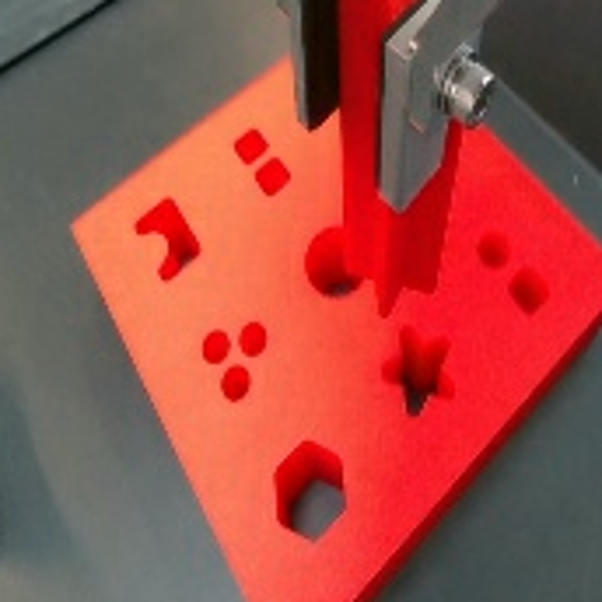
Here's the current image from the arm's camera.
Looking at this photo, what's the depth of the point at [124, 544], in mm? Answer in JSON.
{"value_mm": 313}
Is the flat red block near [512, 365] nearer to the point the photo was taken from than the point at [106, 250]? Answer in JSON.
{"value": true}
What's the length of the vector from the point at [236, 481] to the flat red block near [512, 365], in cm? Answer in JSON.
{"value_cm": 14.3}
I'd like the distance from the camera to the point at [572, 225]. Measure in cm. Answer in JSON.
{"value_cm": 29.6}
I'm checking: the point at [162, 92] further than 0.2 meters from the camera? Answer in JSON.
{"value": true}
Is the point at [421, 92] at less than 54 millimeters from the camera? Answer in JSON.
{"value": false}
